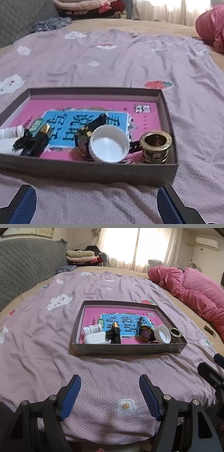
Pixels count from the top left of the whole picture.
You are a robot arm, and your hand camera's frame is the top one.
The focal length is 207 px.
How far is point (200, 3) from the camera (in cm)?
217.4
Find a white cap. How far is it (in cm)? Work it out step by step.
Position in the image: (108, 144)
Opposite edges: (89, 141), (128, 146)
Apparent size = √((128 − 89)² + (146 − 141)²) = 39 px
True size ≈ 5.1 cm
Depth = focal length × true size / apparent size = 207 × 5.1 / 39 = 27.1 cm
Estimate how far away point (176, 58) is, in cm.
67.0
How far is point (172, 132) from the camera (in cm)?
29.1
